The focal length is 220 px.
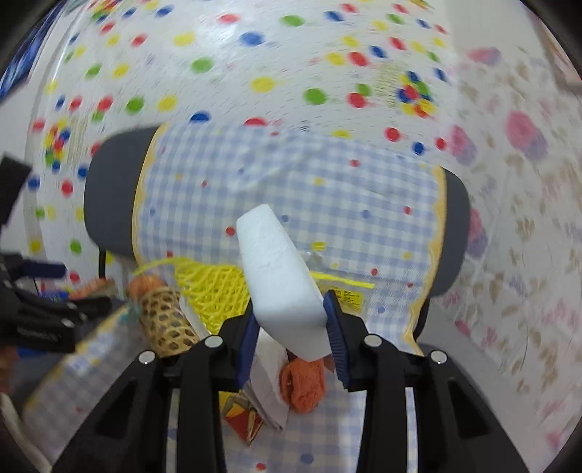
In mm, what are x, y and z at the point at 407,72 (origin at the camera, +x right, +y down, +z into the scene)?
(322, -478, 414)

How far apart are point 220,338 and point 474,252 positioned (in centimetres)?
65.4

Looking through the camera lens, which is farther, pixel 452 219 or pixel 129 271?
pixel 129 271

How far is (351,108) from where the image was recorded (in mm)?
436

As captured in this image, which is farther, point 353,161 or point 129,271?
point 129,271

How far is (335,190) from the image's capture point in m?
0.350

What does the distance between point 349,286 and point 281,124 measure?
0.354 meters

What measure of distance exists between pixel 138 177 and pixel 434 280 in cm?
59.7

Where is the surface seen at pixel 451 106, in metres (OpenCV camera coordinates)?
(0.508, -0.440, 0.465)

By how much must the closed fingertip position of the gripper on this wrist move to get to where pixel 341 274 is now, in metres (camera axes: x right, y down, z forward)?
(0.084, 0.012, 0.236)

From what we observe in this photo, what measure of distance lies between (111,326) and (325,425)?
36.8cm

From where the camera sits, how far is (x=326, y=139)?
35.9 centimetres

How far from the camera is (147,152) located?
1.119 ft

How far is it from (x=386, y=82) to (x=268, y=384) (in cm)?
65.6

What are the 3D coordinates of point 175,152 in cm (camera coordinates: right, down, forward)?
(-20.7, -16.7, 34.0)

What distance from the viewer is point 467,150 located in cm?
46.4

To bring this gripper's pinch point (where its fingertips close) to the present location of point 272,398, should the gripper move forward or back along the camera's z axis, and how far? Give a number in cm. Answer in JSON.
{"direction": "forward", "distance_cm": 6.5}

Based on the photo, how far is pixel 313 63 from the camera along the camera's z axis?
384mm

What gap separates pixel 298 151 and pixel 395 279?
10.91 inches

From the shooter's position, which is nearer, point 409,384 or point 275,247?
point 409,384

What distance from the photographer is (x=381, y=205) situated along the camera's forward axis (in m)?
0.352

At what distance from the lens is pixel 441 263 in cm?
35.4

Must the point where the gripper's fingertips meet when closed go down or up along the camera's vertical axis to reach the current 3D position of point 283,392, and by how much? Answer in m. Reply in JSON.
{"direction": "down", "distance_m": 0.126}

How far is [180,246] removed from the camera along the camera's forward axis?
35.2cm

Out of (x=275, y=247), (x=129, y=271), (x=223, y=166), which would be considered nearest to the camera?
(x=275, y=247)

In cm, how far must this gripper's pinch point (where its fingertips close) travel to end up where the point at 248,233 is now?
5.5

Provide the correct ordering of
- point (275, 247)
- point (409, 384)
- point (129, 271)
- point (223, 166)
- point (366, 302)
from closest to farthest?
point (409, 384)
point (275, 247)
point (223, 166)
point (366, 302)
point (129, 271)
